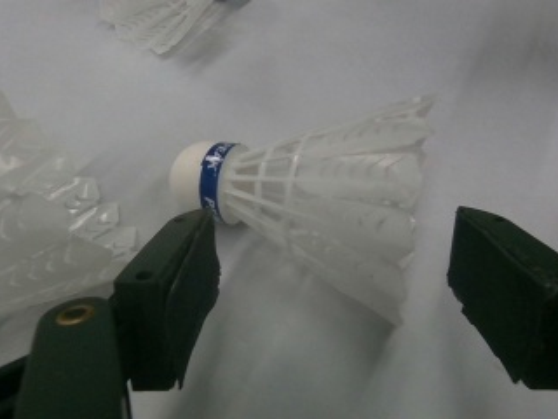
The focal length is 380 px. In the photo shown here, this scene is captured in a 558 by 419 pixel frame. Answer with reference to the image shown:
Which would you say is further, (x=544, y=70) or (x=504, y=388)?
(x=544, y=70)

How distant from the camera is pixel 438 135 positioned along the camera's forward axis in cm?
16.6

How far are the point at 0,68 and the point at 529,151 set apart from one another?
0.776ft

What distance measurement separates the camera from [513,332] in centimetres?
7.0

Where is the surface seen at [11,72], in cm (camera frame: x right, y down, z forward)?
(-11.7, -6.0, 17.0)

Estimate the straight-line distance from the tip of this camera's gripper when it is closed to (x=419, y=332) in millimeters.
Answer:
43

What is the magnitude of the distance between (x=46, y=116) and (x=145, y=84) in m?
0.042

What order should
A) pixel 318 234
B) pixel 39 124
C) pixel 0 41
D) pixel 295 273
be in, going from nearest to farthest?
pixel 318 234 → pixel 295 273 → pixel 39 124 → pixel 0 41

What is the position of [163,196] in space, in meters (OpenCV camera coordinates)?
(-0.042, -0.005, 0.139)

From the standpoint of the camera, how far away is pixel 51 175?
141 mm

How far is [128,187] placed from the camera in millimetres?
140

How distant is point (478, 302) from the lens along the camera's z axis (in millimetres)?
82

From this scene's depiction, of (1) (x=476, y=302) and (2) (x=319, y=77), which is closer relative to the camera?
(1) (x=476, y=302)

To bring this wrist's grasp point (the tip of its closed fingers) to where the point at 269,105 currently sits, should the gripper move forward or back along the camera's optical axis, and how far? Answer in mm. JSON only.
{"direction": "forward", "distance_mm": 57}

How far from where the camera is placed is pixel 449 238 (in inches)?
5.40

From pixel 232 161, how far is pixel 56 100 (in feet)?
0.319

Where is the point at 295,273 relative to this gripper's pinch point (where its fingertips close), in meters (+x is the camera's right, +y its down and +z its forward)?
(-0.009, 0.014, 0.013)

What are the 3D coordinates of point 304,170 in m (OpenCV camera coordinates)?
(0.007, -0.010, 0.098)

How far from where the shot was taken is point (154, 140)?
154 mm

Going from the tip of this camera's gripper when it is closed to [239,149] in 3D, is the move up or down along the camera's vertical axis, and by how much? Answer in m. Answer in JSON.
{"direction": "up", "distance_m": 0.026}

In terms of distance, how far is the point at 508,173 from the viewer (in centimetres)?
15.6

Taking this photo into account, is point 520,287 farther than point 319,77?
No

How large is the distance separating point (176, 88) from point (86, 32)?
0.061 m

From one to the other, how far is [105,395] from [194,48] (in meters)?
0.175

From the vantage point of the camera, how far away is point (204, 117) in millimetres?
163

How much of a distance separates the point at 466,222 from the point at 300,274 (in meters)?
0.056

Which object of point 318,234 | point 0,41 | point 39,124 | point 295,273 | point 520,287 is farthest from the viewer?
point 0,41
